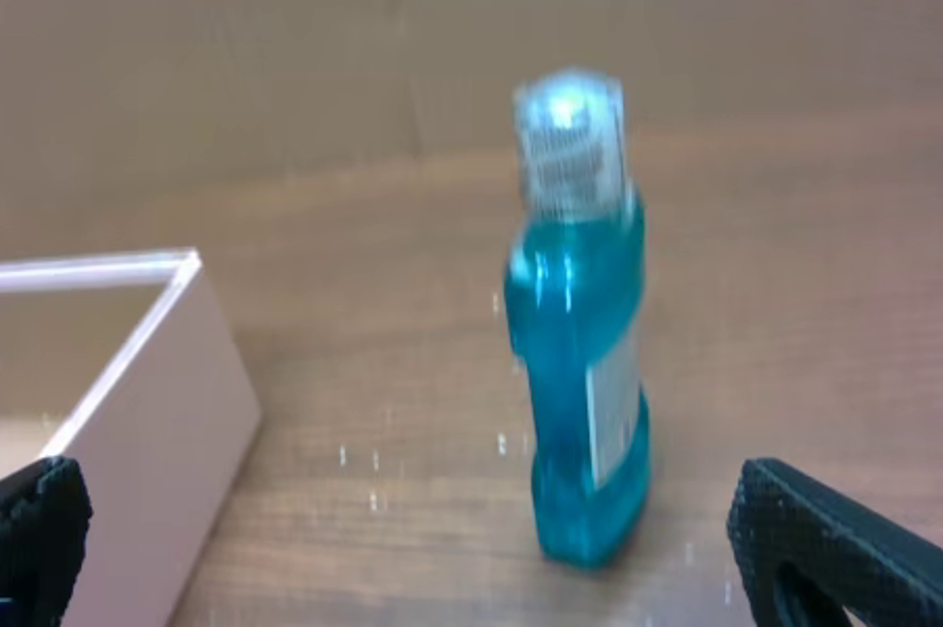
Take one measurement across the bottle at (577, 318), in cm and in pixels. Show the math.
Physical span ≈ 4.1 cm
Edge pixels: (509, 320), (637, 317)
Span in pixels = √((637 − 509)² + (320 − 317)²) = 128 px
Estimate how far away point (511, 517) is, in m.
0.28
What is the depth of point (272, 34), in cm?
58.0
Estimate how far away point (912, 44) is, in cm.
51.5
